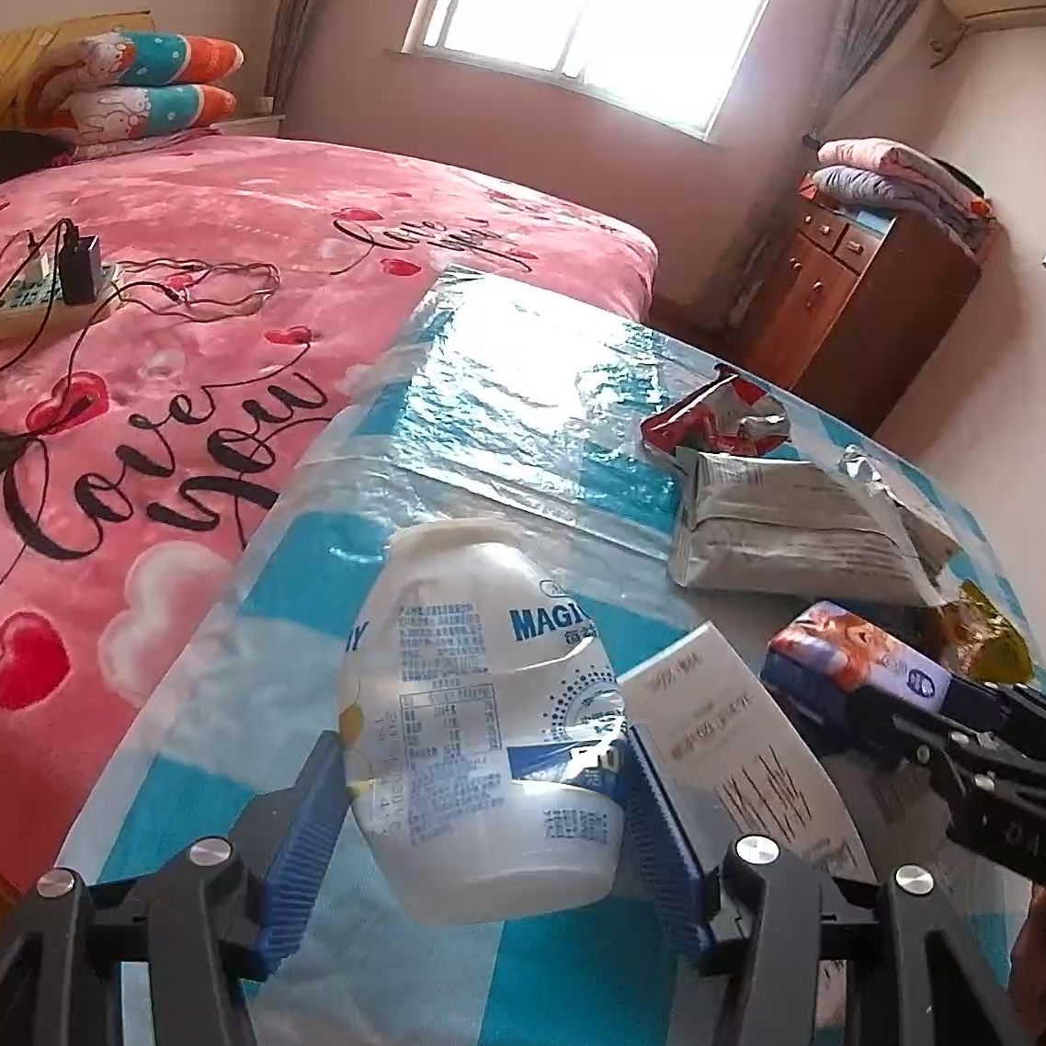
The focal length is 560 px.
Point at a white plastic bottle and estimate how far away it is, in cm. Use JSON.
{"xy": [484, 679], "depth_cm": 11.0}
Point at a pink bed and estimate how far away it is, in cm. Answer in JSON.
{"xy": [126, 367], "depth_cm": 39.8}
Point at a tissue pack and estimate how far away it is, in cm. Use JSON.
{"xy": [850, 656], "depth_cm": 18.0}
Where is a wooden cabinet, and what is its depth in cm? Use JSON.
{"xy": [859, 284], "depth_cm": 107.5}
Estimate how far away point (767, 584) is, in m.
0.230
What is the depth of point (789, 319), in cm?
150.4
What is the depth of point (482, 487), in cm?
24.7
